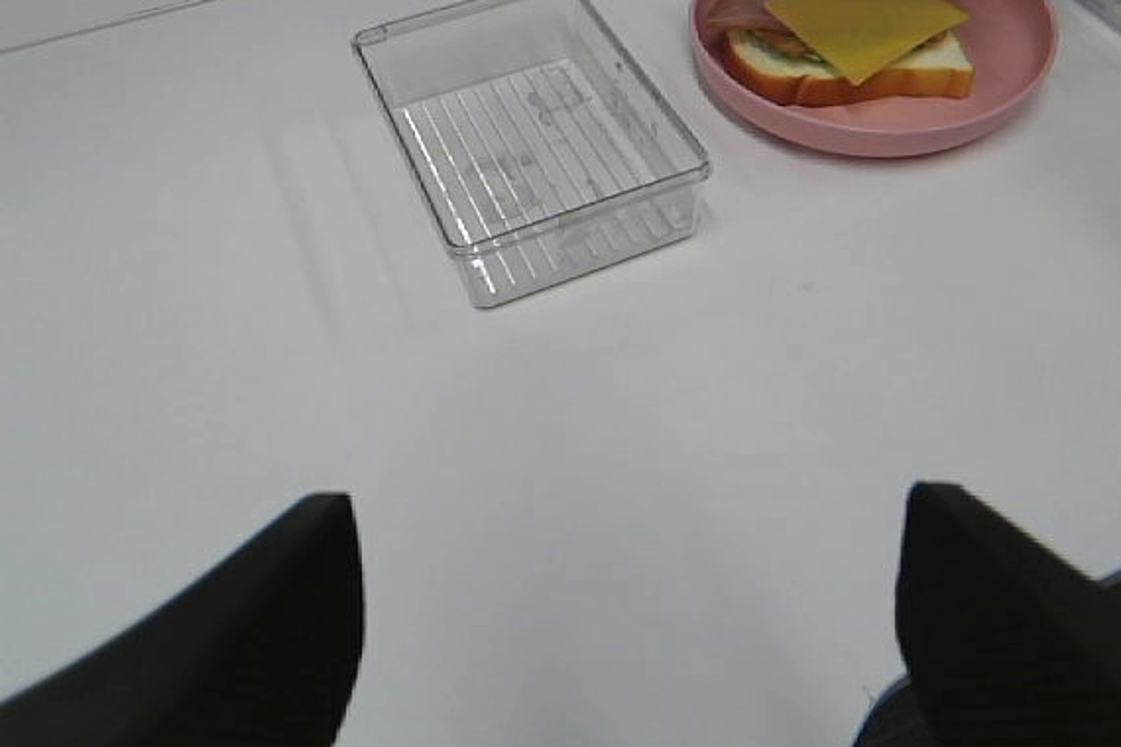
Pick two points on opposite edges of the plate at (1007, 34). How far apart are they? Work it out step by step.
Actual size ≈ 20.5 cm
Edges: (691, 39), (1057, 39)
Size in the image = 1057 - 691 = 366 px
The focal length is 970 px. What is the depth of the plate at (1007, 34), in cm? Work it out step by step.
Distance = focal length × actual size / size in the image = 970 × 20.5 / 366 = 54.3 cm
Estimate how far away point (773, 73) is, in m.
0.547
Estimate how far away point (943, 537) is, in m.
0.106
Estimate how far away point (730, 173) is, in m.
0.530
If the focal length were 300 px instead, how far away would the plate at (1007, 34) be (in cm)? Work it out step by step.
Distance = focal length × actual size / size in the image = 300 × 20.5 / 366 = 16.8 cm
